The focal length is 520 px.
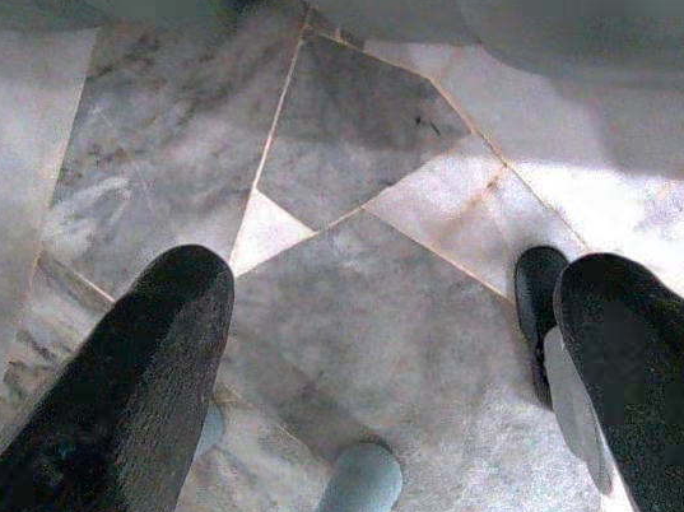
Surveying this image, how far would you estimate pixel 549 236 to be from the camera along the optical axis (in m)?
0.60

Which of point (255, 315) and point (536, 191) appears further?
point (255, 315)

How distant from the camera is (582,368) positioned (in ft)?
0.31

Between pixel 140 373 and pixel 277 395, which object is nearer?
pixel 140 373

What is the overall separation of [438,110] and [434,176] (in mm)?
80

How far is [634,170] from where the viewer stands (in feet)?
1.88

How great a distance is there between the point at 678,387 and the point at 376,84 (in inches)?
24.20

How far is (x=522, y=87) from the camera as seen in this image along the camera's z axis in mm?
595

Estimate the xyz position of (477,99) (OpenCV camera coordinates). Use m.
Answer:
(0.161, -0.186, 0.608)

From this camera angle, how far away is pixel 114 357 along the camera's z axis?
69mm

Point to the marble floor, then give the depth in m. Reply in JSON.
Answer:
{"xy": [372, 201], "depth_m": 0.650}

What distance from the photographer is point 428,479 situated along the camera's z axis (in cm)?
67.4

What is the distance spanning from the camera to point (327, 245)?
67.0 centimetres

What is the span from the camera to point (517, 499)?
63.0 centimetres

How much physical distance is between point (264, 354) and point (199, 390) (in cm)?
63.4

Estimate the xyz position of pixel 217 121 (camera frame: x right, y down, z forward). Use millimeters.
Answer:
(-167, -180, 701)

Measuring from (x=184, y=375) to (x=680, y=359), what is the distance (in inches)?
2.74
